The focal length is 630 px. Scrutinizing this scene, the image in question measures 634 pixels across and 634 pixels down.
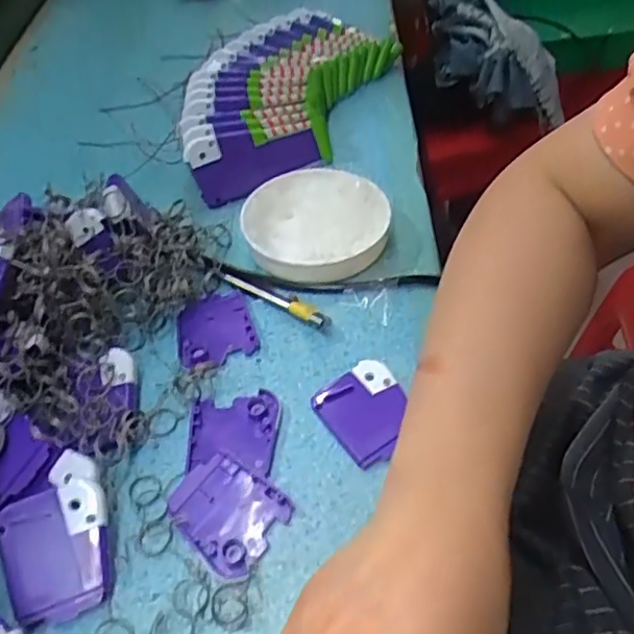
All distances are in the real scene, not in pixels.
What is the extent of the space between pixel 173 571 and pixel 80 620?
0.158 feet

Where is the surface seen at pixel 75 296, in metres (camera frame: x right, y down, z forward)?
(-0.152, -0.013, 0.395)

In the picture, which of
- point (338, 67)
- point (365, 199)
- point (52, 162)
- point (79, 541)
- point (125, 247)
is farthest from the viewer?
point (52, 162)

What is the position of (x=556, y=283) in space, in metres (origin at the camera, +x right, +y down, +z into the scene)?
(0.123, -0.017, 0.320)

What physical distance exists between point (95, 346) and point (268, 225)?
149 millimetres

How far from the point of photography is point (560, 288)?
32.1cm

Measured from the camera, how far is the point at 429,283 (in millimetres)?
432

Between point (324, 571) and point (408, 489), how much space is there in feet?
0.162

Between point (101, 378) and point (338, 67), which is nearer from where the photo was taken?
point (101, 378)

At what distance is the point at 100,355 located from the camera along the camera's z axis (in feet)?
1.281

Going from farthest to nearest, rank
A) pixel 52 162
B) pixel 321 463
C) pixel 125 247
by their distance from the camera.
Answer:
1. pixel 52 162
2. pixel 125 247
3. pixel 321 463

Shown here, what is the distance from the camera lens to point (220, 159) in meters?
0.494

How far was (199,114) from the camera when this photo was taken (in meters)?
0.508

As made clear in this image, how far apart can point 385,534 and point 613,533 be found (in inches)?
7.37

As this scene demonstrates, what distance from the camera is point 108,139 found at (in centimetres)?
56.6

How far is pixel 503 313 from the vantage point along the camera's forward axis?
312mm

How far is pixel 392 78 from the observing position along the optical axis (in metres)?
0.636

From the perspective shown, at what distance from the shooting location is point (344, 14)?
2.573 ft

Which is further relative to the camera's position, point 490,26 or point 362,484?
point 490,26

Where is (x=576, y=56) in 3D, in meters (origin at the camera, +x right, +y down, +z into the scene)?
(0.421, -0.423, 1.017)

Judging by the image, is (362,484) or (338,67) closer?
(362,484)

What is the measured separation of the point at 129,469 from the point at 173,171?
25.6cm

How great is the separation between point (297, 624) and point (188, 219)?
31.3 cm
